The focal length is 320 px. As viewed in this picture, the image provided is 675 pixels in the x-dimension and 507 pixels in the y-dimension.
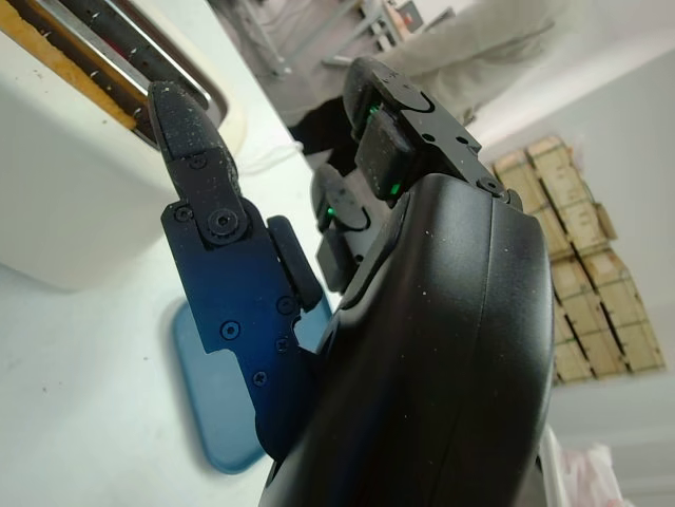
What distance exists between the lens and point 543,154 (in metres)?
2.664

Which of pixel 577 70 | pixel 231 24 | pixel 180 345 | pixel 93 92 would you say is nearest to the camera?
pixel 93 92

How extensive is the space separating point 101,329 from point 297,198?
1.206ft

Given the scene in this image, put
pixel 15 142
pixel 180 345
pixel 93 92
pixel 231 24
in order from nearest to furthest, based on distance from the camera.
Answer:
1. pixel 15 142
2. pixel 93 92
3. pixel 180 345
4. pixel 231 24

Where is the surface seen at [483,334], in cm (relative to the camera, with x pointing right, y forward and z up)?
(2.8, 5.7, -1.5)

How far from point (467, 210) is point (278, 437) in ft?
0.200

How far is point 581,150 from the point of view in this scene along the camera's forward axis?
2.651m

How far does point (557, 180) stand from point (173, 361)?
3.203 m

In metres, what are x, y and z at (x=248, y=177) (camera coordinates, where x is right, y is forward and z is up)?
(-0.121, 0.479, 0.108)

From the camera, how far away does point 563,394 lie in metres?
3.035

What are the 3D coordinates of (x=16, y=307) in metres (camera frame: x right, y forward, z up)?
(-0.216, 0.215, -0.040)

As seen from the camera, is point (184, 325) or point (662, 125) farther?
point (662, 125)

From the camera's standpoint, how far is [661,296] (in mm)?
2519

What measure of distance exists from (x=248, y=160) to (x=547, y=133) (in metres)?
3.175

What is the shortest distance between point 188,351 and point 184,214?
10.12 inches

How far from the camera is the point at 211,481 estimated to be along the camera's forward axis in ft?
0.880

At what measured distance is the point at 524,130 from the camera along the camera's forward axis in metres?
2.851

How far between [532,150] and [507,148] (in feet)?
0.763

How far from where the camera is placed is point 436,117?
100 mm

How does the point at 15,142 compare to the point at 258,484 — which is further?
the point at 258,484

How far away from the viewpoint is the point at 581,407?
2.974 metres

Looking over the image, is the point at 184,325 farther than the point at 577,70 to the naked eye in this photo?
No

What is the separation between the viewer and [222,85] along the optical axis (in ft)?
0.727
